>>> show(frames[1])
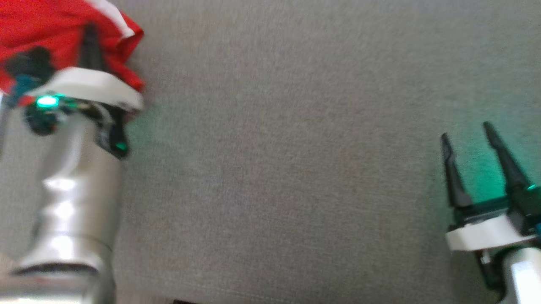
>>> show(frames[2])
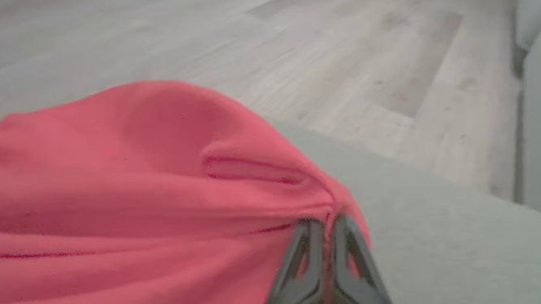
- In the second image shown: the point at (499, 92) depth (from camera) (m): 1.3
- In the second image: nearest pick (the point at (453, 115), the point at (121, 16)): point at (453, 115)
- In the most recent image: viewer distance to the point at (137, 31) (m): 1.3
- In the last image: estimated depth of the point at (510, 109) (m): 1.2
